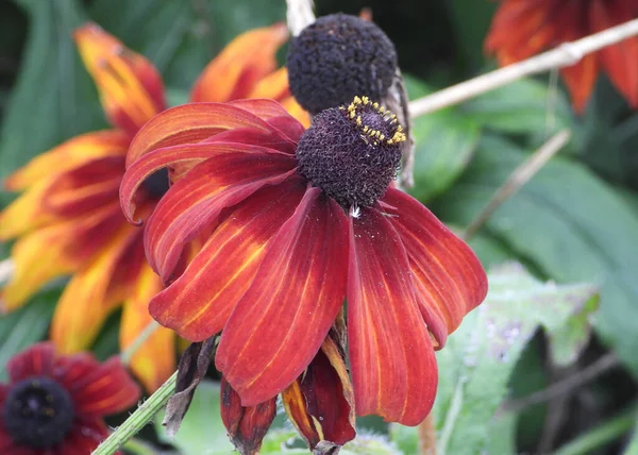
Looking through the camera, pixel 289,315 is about 20 centimeters away.
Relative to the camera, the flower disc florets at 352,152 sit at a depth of 22 centimeters.
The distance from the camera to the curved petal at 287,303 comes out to 20 centimeters.
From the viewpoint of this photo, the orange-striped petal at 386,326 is 20 centimeters away.
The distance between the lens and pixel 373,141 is 22 centimeters.
